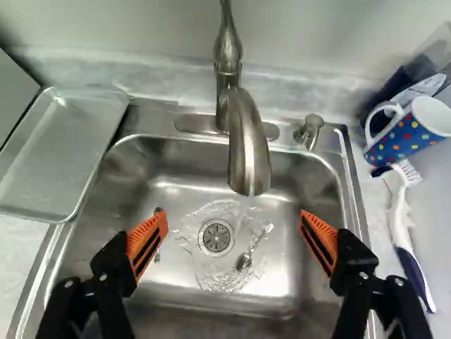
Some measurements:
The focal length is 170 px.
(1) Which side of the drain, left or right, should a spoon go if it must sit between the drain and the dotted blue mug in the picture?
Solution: right
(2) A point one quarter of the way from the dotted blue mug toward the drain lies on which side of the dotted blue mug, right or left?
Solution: left
